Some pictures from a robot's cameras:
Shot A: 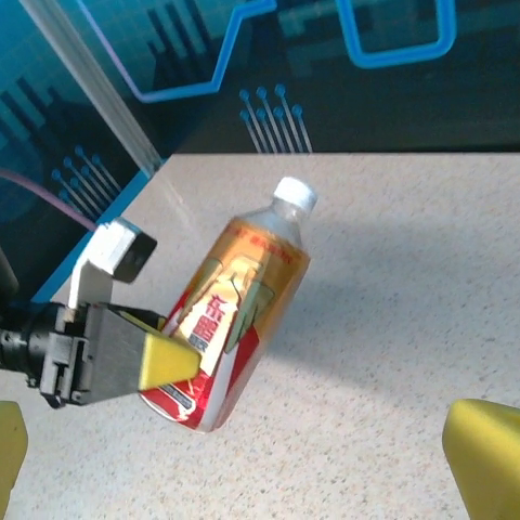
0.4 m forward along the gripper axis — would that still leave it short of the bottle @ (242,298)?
no
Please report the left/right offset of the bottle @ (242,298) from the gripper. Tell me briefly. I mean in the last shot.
0.008 m right to line up with the bottle @ (242,298).
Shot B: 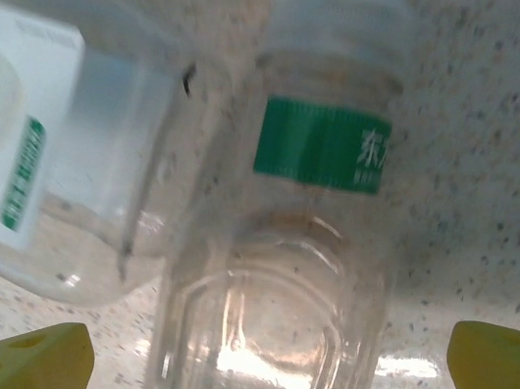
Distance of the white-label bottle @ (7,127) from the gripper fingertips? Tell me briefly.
0.090 m.
